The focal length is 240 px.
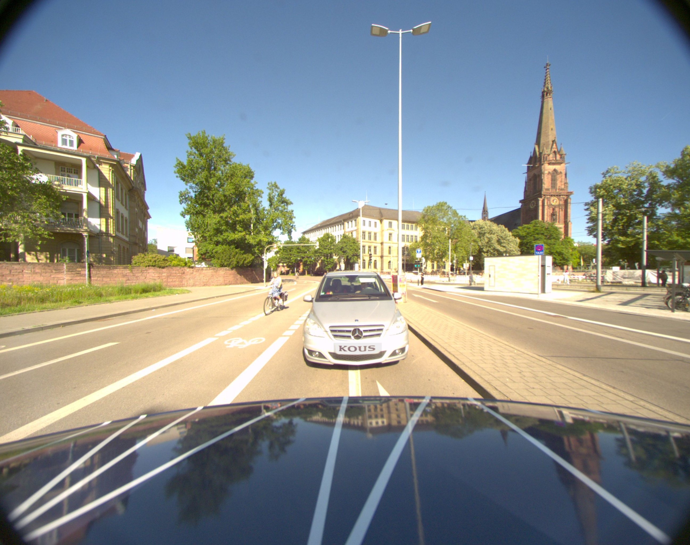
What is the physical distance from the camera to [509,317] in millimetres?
9120

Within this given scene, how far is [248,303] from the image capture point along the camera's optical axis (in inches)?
558

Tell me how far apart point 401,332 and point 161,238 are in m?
91.4

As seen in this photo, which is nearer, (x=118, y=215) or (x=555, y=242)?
(x=118, y=215)

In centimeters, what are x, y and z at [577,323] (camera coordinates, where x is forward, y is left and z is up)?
(826, -787, -165)

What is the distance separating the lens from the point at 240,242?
104ft

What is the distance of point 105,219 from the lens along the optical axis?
2959cm

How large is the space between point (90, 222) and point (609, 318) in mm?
44240

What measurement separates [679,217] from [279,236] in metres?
57.4

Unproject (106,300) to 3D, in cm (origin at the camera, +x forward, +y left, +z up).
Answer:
(1290, 1275, -136)

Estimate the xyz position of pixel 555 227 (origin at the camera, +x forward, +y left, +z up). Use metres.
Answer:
(77.50, -66.99, 15.37)

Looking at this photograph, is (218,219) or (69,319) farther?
(218,219)

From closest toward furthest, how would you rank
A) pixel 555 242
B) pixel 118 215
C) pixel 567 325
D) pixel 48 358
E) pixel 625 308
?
pixel 48 358
pixel 567 325
pixel 625 308
pixel 118 215
pixel 555 242

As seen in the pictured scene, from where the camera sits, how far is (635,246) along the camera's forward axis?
39.8 metres

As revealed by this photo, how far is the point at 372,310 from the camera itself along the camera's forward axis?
14.3 feet

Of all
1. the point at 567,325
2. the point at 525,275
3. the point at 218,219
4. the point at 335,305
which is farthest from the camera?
the point at 218,219

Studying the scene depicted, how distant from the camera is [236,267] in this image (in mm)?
31883

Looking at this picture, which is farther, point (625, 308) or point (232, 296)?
point (232, 296)

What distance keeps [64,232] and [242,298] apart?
1091 inches

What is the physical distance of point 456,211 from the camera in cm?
6403

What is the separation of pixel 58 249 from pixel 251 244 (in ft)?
67.4

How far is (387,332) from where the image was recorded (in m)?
3.70

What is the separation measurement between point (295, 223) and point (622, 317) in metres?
32.2
